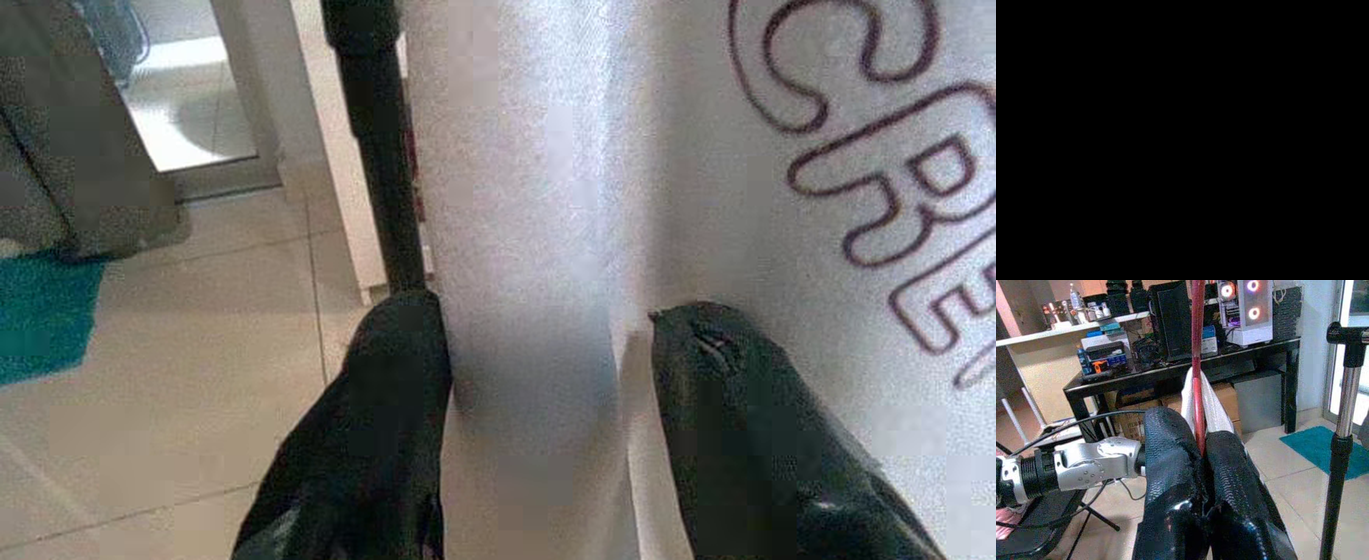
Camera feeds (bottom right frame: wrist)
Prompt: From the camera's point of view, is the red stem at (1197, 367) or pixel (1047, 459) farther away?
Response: pixel (1047, 459)

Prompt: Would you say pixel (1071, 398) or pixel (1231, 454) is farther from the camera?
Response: pixel (1071, 398)

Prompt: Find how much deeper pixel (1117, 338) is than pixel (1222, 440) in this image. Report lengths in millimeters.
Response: 1431

